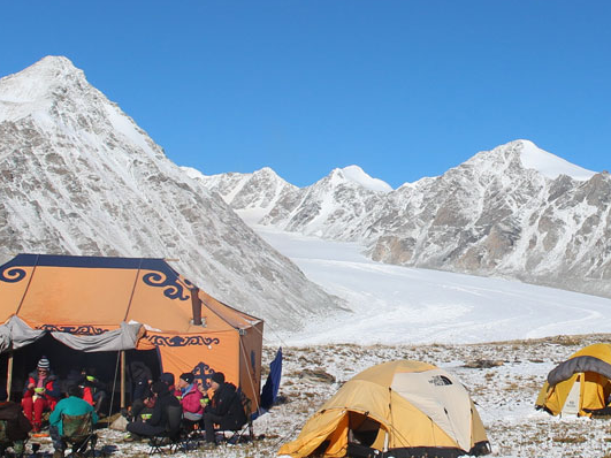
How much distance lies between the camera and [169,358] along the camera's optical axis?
80.7ft

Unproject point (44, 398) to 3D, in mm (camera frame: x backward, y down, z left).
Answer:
(-20770, 3356, 4964)

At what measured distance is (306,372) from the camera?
3449 centimetres

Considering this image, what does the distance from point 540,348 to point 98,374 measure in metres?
28.7

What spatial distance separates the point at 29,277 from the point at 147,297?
3.01 meters

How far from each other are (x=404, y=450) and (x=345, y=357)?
22.4 m

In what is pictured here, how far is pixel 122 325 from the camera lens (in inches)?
963

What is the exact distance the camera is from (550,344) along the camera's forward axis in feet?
165

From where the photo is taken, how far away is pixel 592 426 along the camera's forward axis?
22.3m

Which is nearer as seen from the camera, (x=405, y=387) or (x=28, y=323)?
(x=405, y=387)

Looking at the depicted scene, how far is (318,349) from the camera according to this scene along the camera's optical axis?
43.1m

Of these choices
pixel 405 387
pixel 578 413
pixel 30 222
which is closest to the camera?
pixel 405 387

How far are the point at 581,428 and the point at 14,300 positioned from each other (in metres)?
14.4

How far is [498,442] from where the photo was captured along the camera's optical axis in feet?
65.9

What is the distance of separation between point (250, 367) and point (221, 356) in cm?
148

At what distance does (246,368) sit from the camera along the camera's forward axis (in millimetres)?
25447

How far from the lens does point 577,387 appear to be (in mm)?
24586

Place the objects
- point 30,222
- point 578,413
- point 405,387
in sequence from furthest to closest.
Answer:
point 30,222
point 578,413
point 405,387

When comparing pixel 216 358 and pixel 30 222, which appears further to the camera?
pixel 30 222

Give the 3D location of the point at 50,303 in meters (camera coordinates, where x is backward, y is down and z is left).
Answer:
(-26.17, 1.85, 6.15)

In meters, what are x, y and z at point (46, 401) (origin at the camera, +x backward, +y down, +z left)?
(-20.81, 3.41, 4.93)

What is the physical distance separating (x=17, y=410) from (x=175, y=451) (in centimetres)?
299
